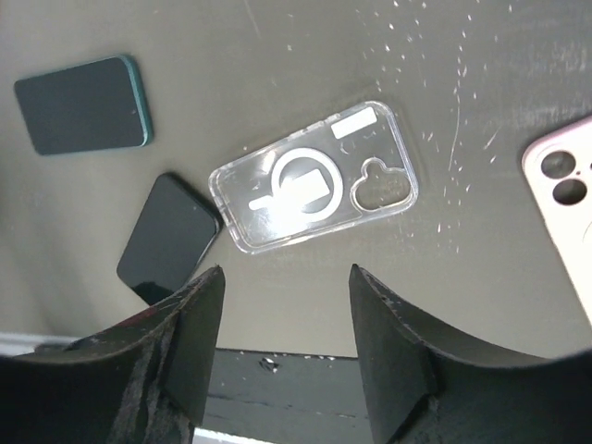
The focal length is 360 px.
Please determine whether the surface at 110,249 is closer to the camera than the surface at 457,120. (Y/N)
N
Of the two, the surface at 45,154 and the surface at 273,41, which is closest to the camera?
the surface at 273,41
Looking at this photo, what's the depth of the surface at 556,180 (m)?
0.203 m
